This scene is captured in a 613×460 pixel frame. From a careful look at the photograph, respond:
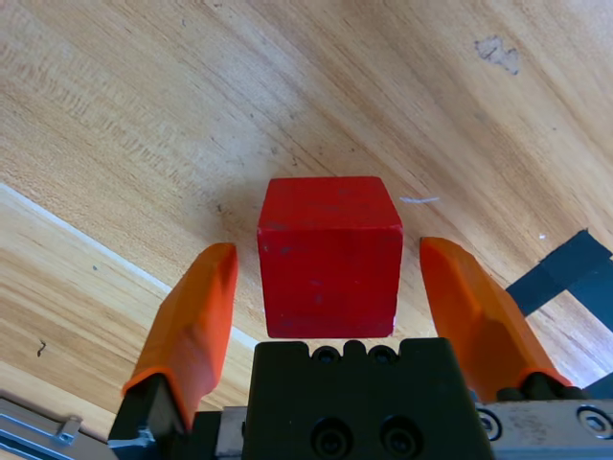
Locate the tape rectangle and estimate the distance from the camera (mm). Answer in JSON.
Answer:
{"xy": [575, 269], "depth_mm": 155}

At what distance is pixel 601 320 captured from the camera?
16.8 centimetres

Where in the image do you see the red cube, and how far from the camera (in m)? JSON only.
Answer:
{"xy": [328, 257], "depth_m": 0.104}

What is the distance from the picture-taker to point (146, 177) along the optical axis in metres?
0.137

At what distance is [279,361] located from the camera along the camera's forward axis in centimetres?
7.6

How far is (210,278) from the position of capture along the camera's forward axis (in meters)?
0.116

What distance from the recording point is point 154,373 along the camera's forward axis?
0.271 feet

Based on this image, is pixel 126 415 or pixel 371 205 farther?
pixel 371 205

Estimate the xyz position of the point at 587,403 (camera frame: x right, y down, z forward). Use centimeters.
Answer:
(5.3, 3.2, 7.1)

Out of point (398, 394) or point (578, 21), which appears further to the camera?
point (578, 21)

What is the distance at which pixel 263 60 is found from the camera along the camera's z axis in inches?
4.68

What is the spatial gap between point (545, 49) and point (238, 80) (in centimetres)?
9.7

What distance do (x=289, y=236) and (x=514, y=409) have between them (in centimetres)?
6.3

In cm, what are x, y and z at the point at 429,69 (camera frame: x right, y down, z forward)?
(4.0, -5.2, 12.0)

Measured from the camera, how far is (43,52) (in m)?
0.118

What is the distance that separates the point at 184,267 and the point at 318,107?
84mm

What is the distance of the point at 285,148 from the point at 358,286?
0.055 m

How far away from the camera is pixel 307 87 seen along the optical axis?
0.402 feet
